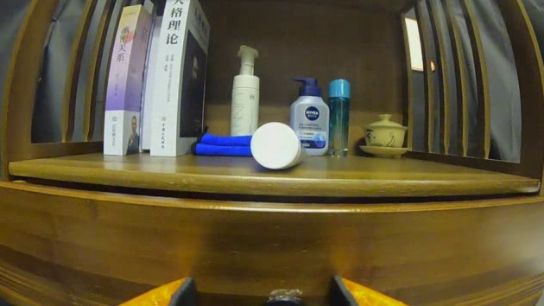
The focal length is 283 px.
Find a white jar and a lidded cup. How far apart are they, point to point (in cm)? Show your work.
White jar: at (276, 145), depth ≈ 20.9 cm
Lidded cup: at (386, 133), depth ≈ 44.5 cm
Offset across the image ≈ 19.8 cm
Depth offset = 44.5 − 20.9 = 23.6 cm
Straight-line distance = √(offset across the image² + depth offset²) = √(19.8² + 23.6²) = 30.8 cm
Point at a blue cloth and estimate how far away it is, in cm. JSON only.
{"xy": [224, 148], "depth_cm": 36.8}
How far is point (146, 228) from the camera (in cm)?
14.4
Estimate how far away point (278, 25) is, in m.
0.515
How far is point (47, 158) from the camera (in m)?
0.251
